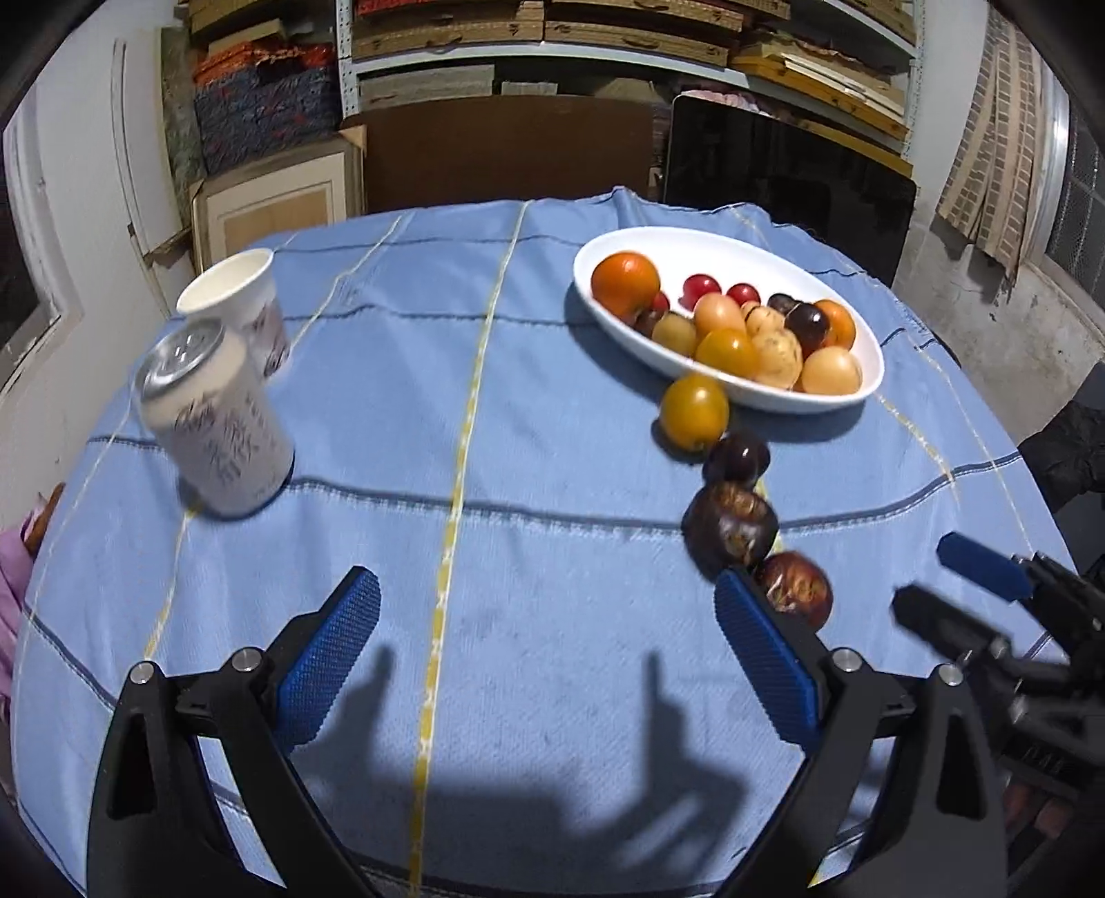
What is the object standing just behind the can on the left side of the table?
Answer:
It is a white paper cup with a printed design on its side.
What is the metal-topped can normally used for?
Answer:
Holding a drink
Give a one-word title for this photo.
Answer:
Tabletop
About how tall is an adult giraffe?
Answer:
An adult giraffe is usually about 4 to 6 metres tall.
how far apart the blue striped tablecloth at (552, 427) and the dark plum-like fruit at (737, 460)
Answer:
9.9 cm.
